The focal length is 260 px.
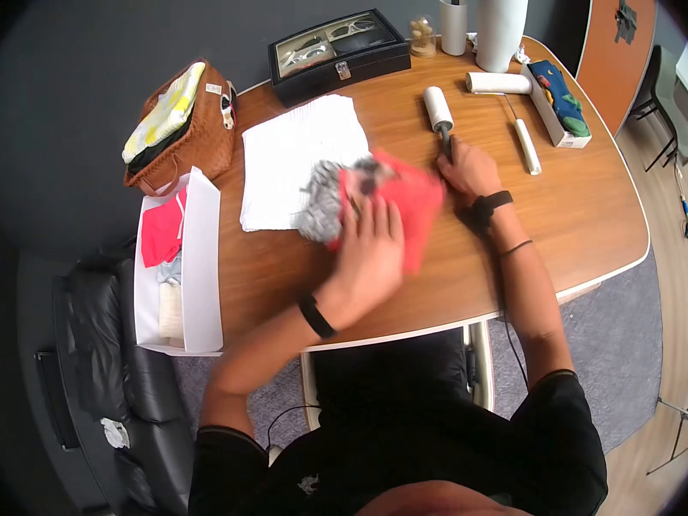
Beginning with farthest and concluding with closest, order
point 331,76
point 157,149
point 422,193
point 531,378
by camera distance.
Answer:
point 331,76 > point 157,149 > point 422,193 > point 531,378

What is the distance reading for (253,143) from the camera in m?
0.541

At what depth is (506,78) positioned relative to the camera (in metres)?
0.415

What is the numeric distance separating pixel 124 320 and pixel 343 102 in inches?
66.16

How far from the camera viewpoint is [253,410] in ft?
4.139

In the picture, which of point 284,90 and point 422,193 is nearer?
point 422,193

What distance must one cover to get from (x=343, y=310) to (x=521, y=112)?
1.913 feet

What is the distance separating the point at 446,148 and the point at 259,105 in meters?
0.536

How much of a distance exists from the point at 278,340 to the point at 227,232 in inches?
13.08

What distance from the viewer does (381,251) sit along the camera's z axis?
1.132ft

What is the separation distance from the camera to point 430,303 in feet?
1.413

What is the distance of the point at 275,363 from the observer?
0.351 meters

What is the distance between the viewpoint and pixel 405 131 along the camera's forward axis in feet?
1.608

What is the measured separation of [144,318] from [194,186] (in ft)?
1.113

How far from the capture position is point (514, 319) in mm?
346

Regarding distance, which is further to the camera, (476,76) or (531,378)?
(476,76)

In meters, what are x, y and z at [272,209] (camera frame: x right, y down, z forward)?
(-0.137, -0.092, 0.490)

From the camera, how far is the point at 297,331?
34.8cm

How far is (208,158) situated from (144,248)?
27.6 cm

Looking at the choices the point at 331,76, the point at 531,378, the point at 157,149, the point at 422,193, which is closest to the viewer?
the point at 531,378

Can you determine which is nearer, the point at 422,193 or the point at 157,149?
the point at 422,193

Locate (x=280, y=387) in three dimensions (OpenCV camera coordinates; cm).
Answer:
(-33.3, 67.9, 123.6)

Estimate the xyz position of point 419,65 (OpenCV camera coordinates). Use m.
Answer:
(0.188, -0.481, 0.509)
